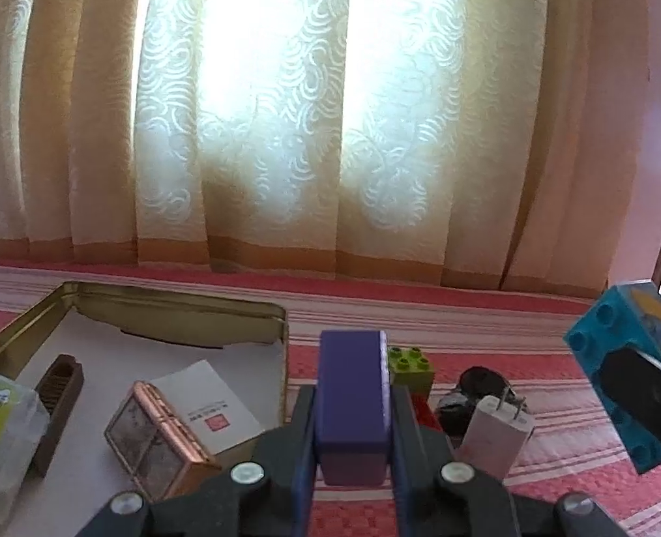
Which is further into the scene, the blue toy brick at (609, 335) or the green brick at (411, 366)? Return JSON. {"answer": "green brick"}
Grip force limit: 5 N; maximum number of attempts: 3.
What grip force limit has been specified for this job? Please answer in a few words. 5 N
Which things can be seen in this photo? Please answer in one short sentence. The photo shows a gripper with a purple block, a green brick, a blue brick, a white plug adapter, a metal tray holding several items, a striped cloth and curtains.
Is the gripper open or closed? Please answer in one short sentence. The gripper is closed around a block.
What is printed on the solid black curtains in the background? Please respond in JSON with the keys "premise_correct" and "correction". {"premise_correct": false, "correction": "The curtains are not solid black; they are light cream and orange-brown with a swirling pattern."}
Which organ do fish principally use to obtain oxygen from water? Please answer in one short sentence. Fish principally use their gills to obtain oxygen from water.
